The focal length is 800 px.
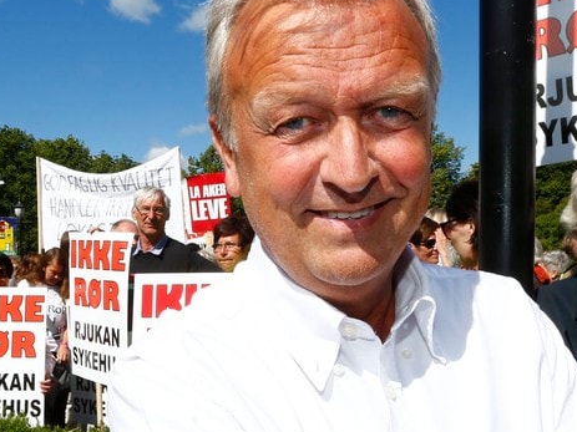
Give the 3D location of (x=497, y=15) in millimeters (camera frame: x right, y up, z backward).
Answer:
(623, 602, -2458)

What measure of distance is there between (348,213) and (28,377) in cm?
510

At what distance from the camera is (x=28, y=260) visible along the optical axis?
34.7ft

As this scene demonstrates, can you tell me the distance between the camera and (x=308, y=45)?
1286mm

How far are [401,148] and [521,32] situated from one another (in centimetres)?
131

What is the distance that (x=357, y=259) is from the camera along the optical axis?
1.33 m

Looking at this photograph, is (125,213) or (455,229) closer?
(455,229)

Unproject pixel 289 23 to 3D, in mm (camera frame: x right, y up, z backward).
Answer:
(0, 310, -1290)

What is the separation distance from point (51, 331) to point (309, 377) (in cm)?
623

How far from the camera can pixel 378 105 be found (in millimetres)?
1306

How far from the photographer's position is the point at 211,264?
7855 millimetres

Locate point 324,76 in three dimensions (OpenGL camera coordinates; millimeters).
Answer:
(55, 220, -1271)

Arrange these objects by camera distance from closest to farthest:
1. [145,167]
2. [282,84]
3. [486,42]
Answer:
1. [282,84]
2. [486,42]
3. [145,167]

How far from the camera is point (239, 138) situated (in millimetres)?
1365

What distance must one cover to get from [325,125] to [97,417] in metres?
5.38

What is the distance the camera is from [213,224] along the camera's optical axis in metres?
12.3

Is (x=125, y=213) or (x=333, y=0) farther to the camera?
(x=125, y=213)

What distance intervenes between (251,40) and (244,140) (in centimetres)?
16

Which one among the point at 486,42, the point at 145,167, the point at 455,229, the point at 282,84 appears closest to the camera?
the point at 282,84

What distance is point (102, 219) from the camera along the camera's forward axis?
1107 cm

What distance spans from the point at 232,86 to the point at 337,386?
53 centimetres

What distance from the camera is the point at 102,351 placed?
5903 millimetres
